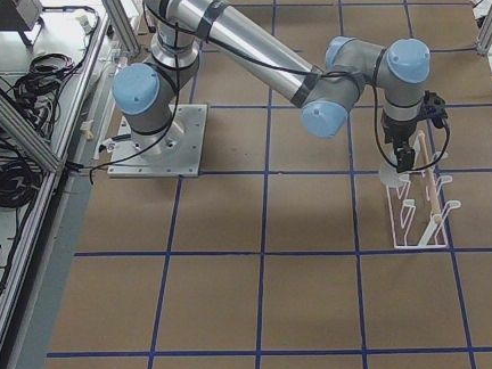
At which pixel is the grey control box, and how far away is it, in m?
(17, 7), 2.180 m
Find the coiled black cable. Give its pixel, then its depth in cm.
(18, 183), 192.3 cm
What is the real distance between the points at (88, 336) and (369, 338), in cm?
64.3
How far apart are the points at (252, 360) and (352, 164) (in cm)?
57.6
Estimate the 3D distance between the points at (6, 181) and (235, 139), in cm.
137.9
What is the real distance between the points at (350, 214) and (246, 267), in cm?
30.1
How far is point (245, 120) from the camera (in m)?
1.27
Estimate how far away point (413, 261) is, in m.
1.05
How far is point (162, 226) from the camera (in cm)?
109.9
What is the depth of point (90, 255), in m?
1.06
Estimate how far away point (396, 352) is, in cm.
94.1
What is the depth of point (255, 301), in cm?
100.2
